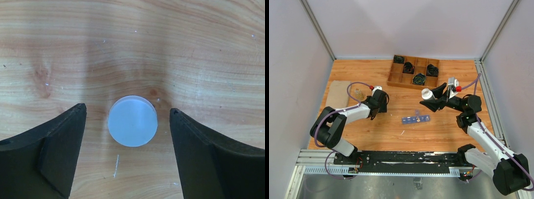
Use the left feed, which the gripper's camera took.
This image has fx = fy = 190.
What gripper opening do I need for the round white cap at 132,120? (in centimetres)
~3.8 cm
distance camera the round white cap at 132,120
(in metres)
~0.146 m
